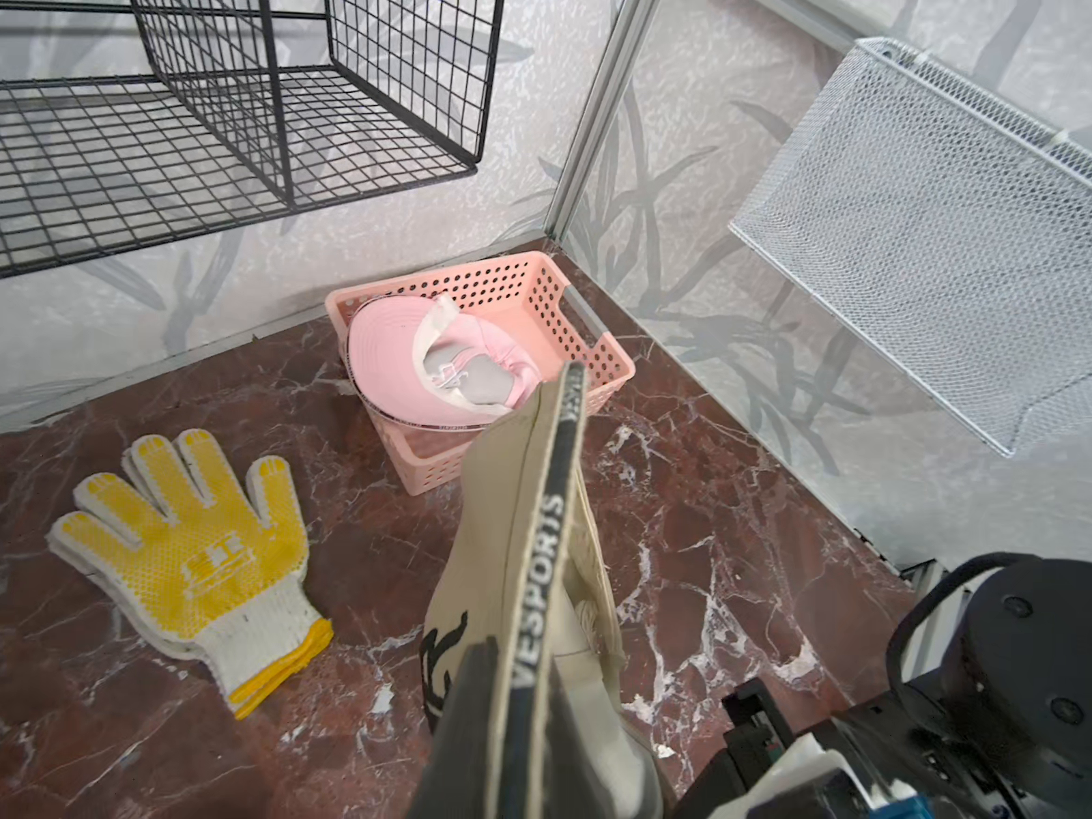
Compared with the spot now at the image centre, does the yellow work glove slip out of the picture earlier or later when the camera turns left?
later

If the yellow work glove were pushed to the right in the image, would it end up nearer the photo's centre?
yes

